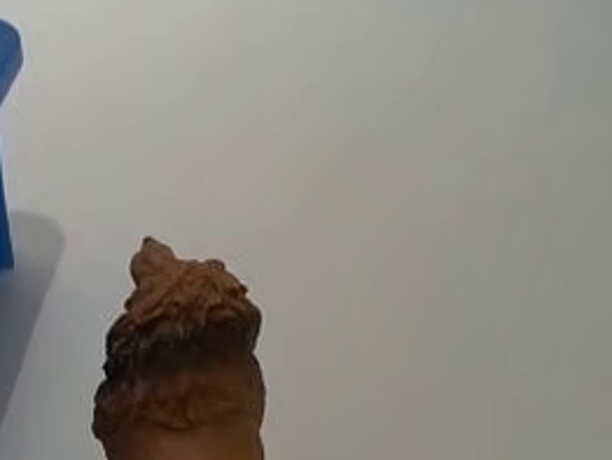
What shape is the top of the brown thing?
It is lumpy and uneven, with a small knob sticking up on one side.
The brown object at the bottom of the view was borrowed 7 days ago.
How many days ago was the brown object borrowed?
It was borrowed 7 days ago.
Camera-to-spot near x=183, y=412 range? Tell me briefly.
Around 0.166m.
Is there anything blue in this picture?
Yes, part of a blue object shows at the left edge.
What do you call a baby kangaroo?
A joey
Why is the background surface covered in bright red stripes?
It's plain pale grey, without stripes.
